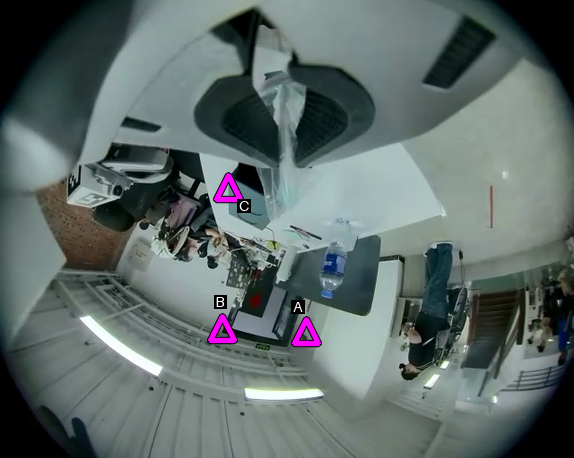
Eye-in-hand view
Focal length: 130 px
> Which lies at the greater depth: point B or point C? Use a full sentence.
As for point B and point C, the farther away is point B.
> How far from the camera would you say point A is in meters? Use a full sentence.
Along the camera's viewing axis, point A is 2.955 m out.
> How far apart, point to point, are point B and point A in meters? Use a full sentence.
The real-world distance between point B and point A is approximately 2.121 m.
